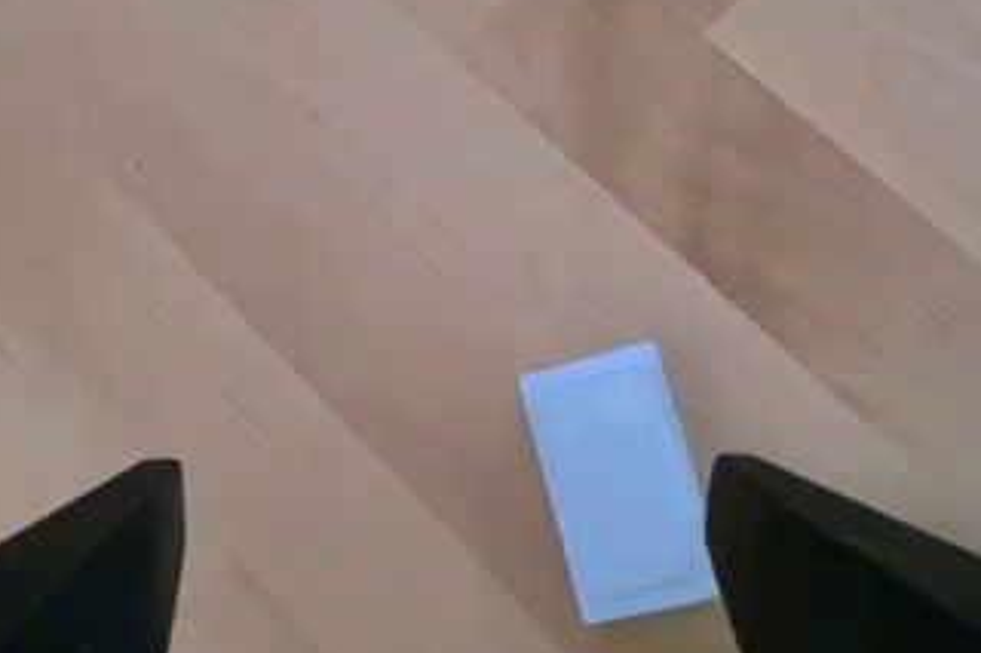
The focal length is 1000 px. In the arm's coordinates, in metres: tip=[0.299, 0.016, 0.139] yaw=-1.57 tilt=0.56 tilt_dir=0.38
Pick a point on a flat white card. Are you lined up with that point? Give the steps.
Flat white card: at (620, 482)
Where the gripper would land: (540, 493)
Offset right in the picture ≈ 0.020 m
Offset up in the picture ≈ 0.003 m
Picture right, in the arm's axes = (cos(yaw), sin(yaw)) = (cos(-1.57), sin(-1.57)) = (0.001, -1.000)
Picture up, in the arm's axes = (-sin(yaw), cos(yaw)) = (1.000, 0.001)
Move = offset right × picture right + offset up × picture up = 0.020 × (0.001, -1.000) + 0.003 × (1.000, 0.001) = (0.003, -0.020) m
New position = tip + move = (0.299, 0.016) + (0.003, -0.020) = (0.302, -0.004) m
Length of the move = √(0.003² + (-0.020)²) = 0.02022 m
Lined up (within 0.02 m)? 0.02022 ≥ 0.02, so no
